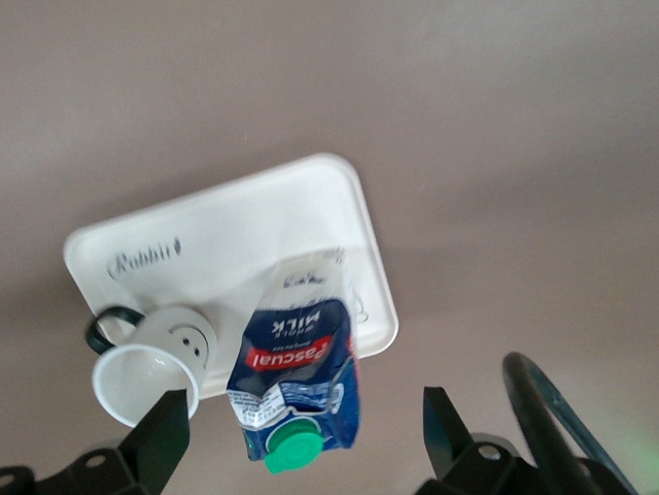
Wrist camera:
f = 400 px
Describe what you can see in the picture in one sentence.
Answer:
A white mug with a dark handle and a smiley face and a blue and white milk carton with a green cap rest on a white tray on a plain surface, with black gripper parts at the bottom of the view.
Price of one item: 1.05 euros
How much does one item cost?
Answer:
1.05 euros
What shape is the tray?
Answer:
Rectangular with rounded corners
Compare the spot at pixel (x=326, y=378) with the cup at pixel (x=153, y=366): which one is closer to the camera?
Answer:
The spot at pixel (x=326, y=378).
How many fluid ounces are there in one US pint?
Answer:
There are 16 US fluid ounces in one US pint.
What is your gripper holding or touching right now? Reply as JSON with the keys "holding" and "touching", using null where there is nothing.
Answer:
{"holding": null, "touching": null}
